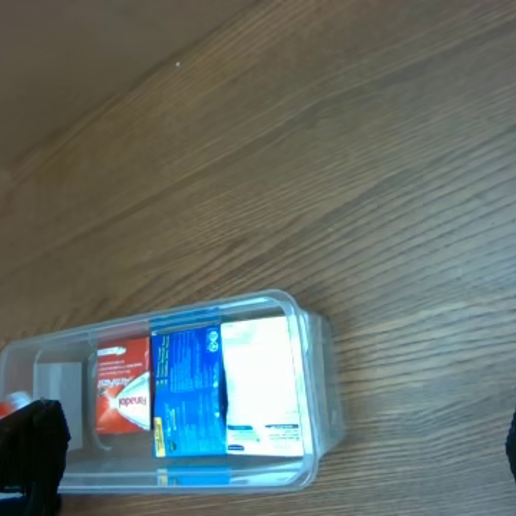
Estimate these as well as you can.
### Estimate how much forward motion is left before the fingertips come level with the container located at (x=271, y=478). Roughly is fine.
Approximately 7 inches.

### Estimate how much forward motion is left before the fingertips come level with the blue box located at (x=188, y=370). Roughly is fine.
Approximately 11 inches.

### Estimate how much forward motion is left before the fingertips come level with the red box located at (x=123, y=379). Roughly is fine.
Approximately 12 inches.

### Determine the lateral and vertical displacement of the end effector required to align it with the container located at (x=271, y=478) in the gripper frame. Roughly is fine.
0 inches to the left, 9 inches down.

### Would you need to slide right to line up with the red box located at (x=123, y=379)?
Nope.

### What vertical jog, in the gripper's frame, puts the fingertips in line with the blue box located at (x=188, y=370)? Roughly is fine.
8 inches down.

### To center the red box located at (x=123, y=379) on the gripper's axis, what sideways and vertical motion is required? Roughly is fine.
6 inches to the left, 9 inches down.

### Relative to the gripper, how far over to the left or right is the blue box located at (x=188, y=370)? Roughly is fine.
3 inches to the left.

